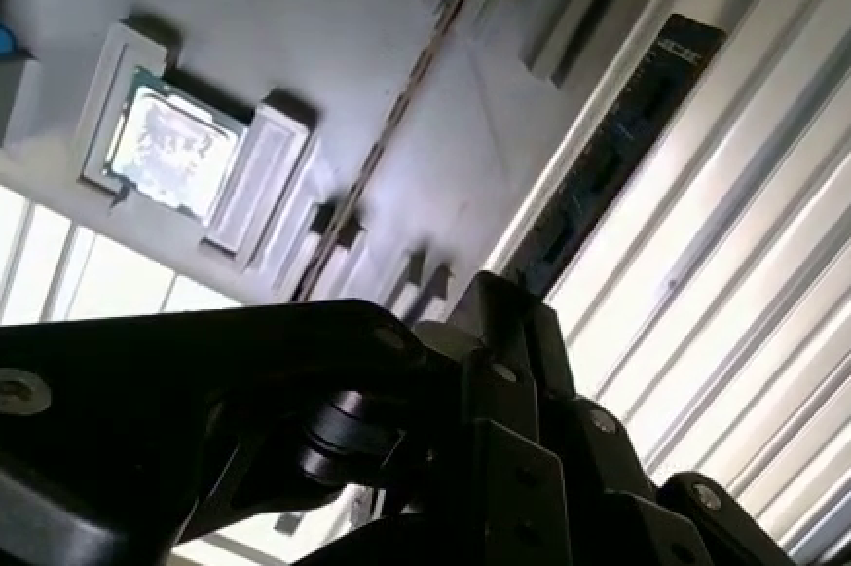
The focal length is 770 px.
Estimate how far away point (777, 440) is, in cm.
31.6
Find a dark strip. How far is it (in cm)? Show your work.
Position in the image: (620, 152)
Edge pixels: (524, 286), (699, 24)
Size in the image = sqrt((699 - 524)^2 + (286 - 24)^2) = 315 px
True size ≈ 5.8 cm
Distance = focal length * true size / size in the image = 770 * 5.8 / 315 = 14.2 cm
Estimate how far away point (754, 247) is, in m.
0.276
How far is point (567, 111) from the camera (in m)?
0.249
